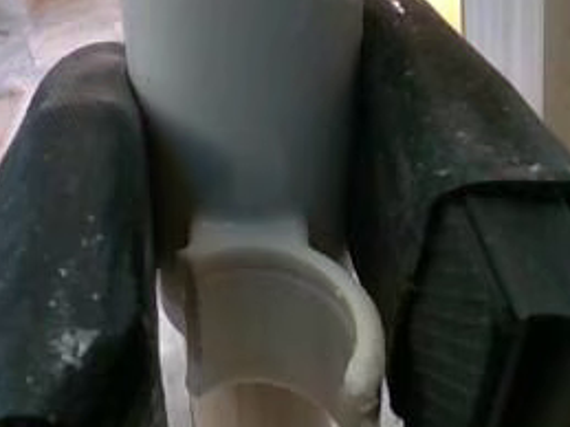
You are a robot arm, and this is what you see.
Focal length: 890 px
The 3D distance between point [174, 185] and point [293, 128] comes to 12 mm.
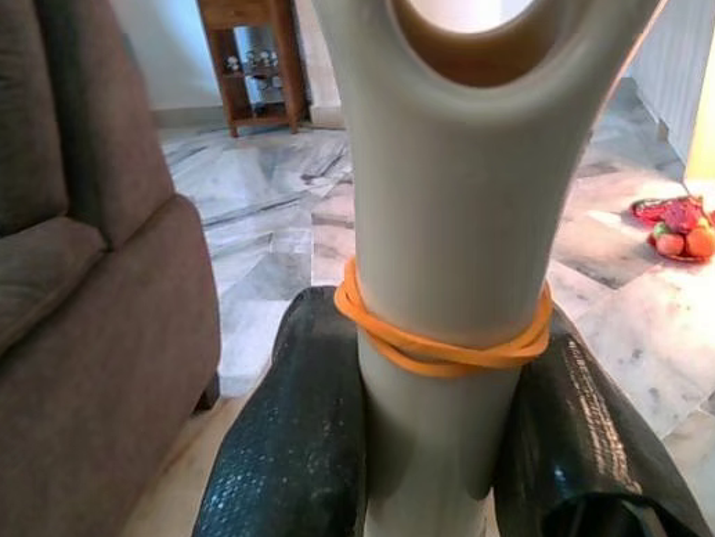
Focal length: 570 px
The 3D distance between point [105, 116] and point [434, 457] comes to 905 mm.
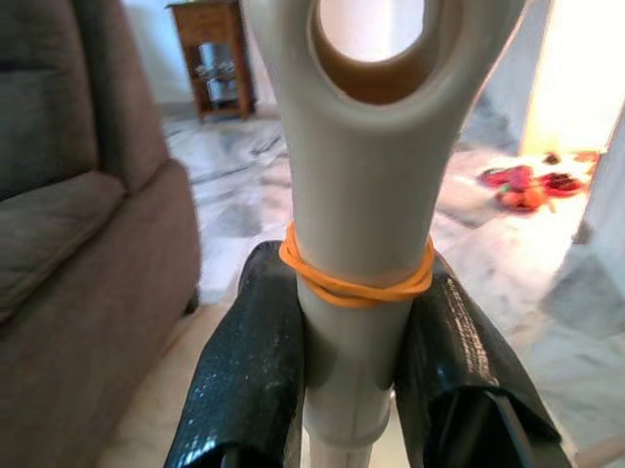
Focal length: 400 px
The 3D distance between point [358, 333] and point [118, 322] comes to 831 mm.
